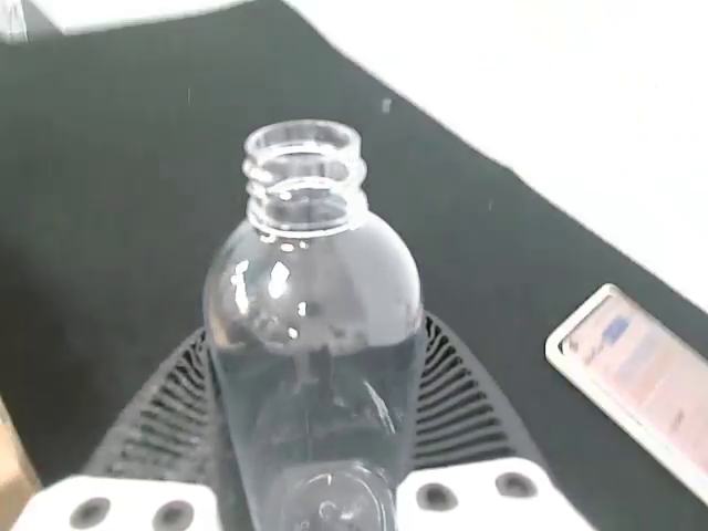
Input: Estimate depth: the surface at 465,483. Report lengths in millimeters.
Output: 99
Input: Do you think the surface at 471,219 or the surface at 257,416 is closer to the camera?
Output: surface at 257,416
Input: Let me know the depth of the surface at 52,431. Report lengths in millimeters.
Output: 189
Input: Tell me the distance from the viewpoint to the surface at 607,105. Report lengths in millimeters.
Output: 353
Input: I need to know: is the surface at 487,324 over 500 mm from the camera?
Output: no
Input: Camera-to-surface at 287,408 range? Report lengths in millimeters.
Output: 134
